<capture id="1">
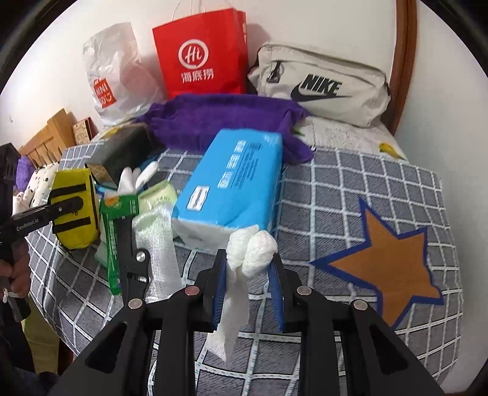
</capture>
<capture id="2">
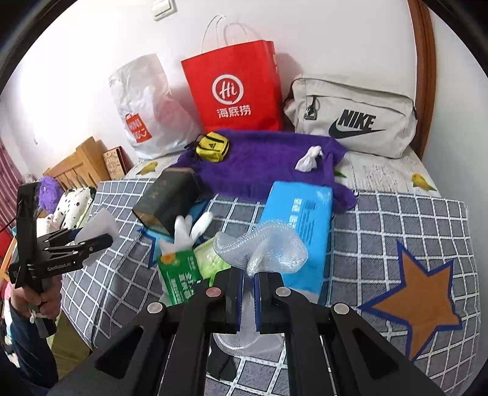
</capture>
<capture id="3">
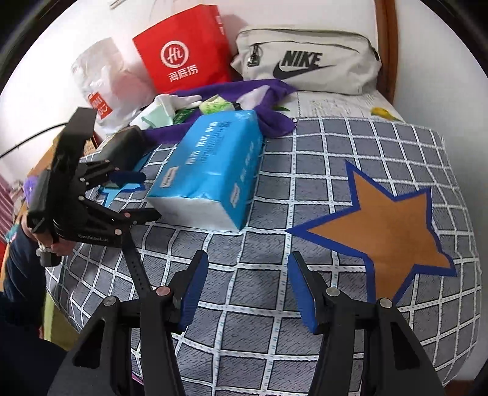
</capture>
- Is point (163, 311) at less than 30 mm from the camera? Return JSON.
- {"result": false}
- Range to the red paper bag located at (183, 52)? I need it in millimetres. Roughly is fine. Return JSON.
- {"result_mm": 341}
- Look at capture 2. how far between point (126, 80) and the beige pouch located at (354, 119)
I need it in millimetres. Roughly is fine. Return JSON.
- {"result_mm": 583}
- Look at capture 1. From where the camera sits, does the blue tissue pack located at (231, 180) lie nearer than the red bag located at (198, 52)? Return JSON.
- {"result": true}
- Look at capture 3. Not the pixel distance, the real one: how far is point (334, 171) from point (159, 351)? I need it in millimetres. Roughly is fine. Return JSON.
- {"result_mm": 232}
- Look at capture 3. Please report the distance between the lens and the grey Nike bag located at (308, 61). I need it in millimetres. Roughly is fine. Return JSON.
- {"result_mm": 303}
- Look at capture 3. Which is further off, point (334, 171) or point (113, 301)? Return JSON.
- {"result": "point (334, 171)"}
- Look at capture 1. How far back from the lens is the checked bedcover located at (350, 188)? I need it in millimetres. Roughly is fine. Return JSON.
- {"result_mm": 238}
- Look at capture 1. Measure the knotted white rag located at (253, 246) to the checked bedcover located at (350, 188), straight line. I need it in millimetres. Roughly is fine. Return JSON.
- {"result_mm": 200}
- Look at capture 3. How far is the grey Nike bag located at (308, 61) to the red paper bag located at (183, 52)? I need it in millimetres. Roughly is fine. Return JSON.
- {"result_mm": 314}
